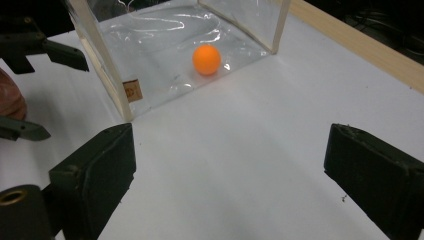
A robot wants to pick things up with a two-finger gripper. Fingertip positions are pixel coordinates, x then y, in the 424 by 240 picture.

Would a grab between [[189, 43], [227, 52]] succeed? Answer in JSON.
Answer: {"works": false, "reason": "misses"}

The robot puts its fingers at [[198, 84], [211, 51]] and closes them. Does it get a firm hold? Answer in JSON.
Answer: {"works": true}

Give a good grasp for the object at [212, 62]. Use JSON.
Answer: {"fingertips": [[180, 63], [232, 73]]}

